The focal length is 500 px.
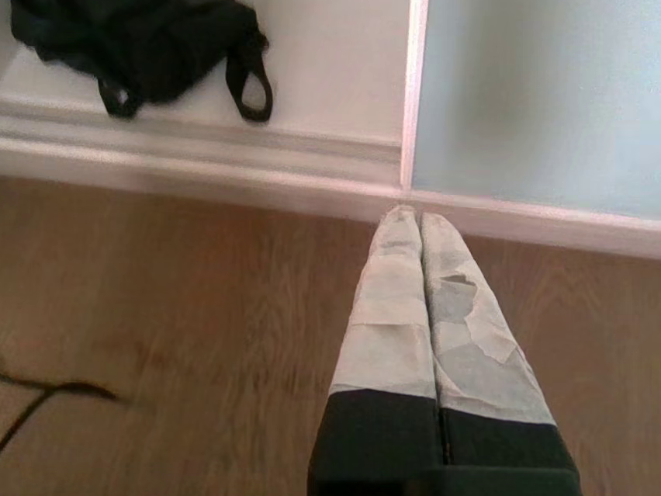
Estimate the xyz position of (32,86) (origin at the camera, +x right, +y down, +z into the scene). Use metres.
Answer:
(-0.508, -0.276, 0.887)

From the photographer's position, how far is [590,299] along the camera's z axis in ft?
2.40

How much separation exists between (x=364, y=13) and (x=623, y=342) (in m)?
0.70

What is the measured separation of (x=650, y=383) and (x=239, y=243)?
2.141ft

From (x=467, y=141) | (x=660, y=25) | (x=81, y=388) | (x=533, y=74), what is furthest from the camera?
(x=81, y=388)

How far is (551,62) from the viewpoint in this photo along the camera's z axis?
0.48 metres

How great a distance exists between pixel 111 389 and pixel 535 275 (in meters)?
0.65

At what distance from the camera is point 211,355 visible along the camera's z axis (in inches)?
29.02

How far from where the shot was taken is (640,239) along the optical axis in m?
0.71

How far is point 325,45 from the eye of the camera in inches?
34.23

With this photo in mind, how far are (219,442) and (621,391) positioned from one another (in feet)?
1.86

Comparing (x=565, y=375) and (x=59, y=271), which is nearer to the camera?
(x=565, y=375)

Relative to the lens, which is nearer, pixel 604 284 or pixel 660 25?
pixel 660 25

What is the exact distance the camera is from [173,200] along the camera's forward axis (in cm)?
85.6

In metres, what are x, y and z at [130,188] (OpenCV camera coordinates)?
(-0.334, -0.100, 0.863)

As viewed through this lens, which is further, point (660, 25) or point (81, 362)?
point (81, 362)

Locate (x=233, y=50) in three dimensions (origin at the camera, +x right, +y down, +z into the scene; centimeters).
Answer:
(-16.1, -32.9, 84.5)

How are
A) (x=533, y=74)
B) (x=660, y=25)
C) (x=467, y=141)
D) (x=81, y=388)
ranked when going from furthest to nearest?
(x=81, y=388)
(x=467, y=141)
(x=533, y=74)
(x=660, y=25)

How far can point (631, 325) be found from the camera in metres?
0.71

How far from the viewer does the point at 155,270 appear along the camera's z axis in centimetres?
80.3

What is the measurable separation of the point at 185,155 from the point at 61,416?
417 millimetres

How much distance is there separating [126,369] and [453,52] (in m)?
0.61

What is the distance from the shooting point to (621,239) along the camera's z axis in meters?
0.72
